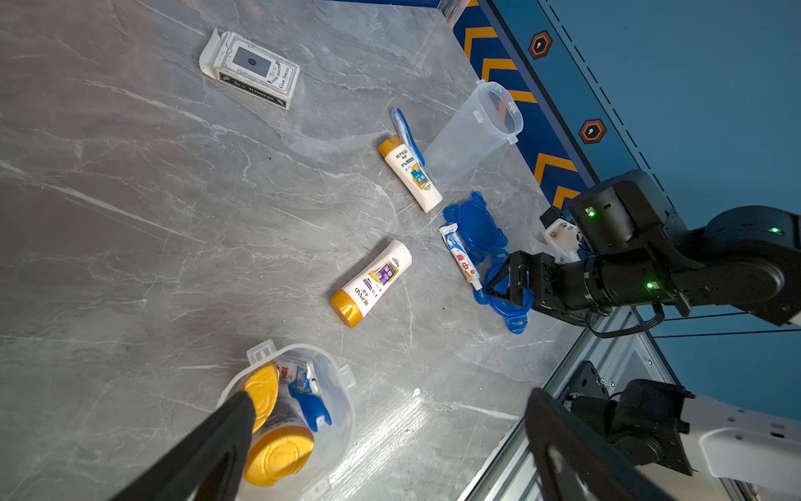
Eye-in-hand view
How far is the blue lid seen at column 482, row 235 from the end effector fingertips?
About 16.1 in from the blue lid seen at column 482, row 235.

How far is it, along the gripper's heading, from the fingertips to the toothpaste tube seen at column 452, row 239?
13.0 in or so.

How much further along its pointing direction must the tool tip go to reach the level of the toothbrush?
That'd be 16.9 in.

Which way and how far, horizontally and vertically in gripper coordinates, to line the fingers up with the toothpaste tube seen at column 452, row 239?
To center the toothpaste tube seen at column 452, row 239 on the tool axis, the gripper moves 3.7 in right and 3.9 in down.

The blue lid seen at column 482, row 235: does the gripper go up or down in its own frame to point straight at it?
For pointing at the blue lid seen at column 482, row 235, the required vertical shift in gripper coordinates is down.

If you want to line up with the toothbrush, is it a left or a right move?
The toothbrush? right.

